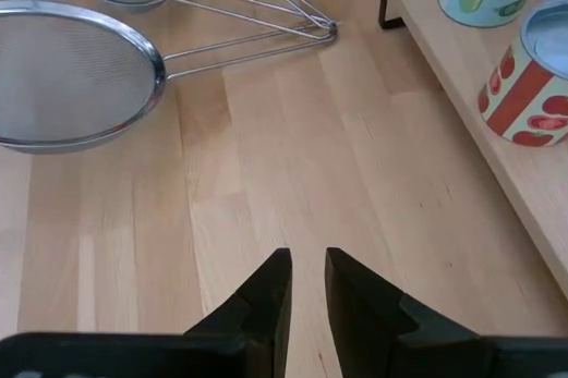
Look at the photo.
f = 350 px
Aiming the tool tip at the tomato-labelled can located at (552, 83) without moving forward requires 0.136 m right and 0.050 m up.
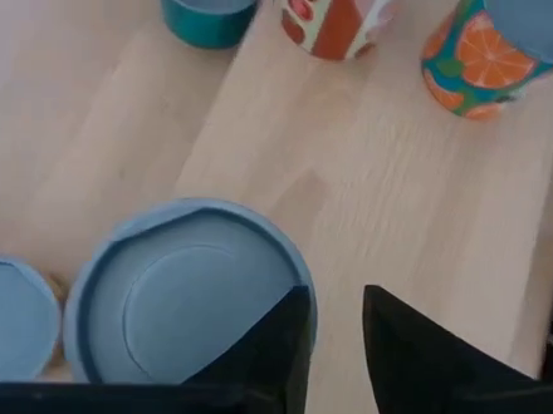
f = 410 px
Aiming the tool tip at the small teal can located at (208, 23) without moving forward requires 0.063 m left and 0.089 m up.
